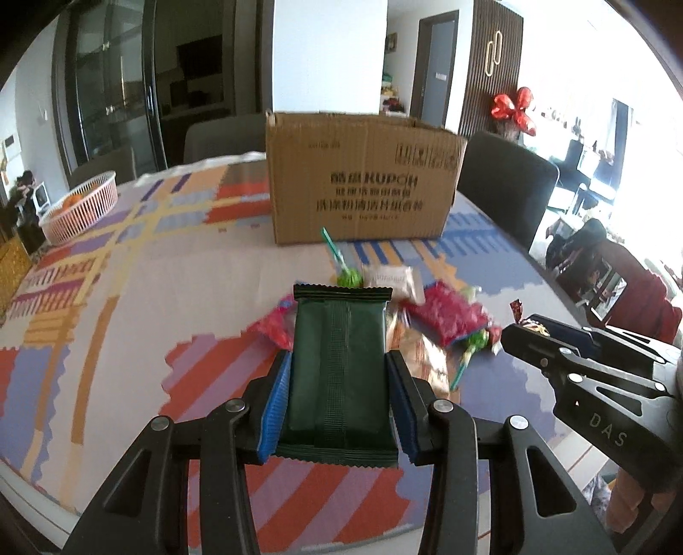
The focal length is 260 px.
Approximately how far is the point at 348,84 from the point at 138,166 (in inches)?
56.84

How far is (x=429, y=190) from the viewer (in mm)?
296

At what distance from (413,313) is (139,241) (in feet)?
1.401

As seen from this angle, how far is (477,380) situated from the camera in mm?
204

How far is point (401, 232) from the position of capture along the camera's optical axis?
1.110ft

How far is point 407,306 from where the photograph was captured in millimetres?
256

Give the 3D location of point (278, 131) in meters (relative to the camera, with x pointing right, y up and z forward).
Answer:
(-0.059, 0.159, 0.223)

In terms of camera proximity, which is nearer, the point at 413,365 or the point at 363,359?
the point at 363,359

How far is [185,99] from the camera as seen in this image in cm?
236.0

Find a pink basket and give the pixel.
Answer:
(81, 205)

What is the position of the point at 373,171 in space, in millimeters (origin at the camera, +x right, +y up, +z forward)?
(39, 133, 270)

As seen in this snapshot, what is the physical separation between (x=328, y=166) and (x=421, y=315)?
181 mm

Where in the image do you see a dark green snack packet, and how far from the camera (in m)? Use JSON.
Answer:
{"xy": [340, 376], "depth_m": 0.109}

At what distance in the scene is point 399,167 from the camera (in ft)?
0.886

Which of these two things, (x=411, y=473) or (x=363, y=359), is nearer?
(x=363, y=359)

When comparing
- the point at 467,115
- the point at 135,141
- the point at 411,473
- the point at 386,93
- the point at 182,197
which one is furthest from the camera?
the point at 386,93

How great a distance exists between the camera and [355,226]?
0.322 meters

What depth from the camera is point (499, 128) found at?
6.435 feet

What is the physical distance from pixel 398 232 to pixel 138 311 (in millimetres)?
343

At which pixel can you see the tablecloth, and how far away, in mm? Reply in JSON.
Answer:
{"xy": [150, 290], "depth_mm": 263}
